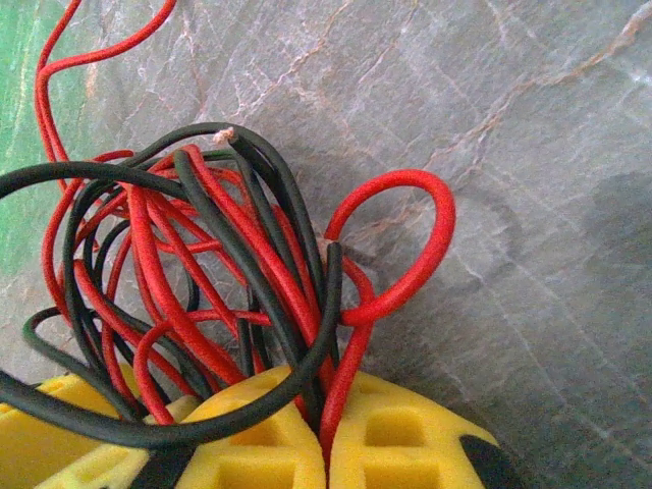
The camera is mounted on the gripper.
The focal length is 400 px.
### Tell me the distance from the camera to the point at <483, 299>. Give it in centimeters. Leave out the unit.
8.1

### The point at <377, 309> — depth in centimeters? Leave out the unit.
7.1

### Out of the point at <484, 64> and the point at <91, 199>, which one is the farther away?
point at <91, 199>

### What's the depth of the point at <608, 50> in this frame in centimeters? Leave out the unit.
6.8

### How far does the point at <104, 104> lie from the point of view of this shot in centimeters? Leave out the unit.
19.0

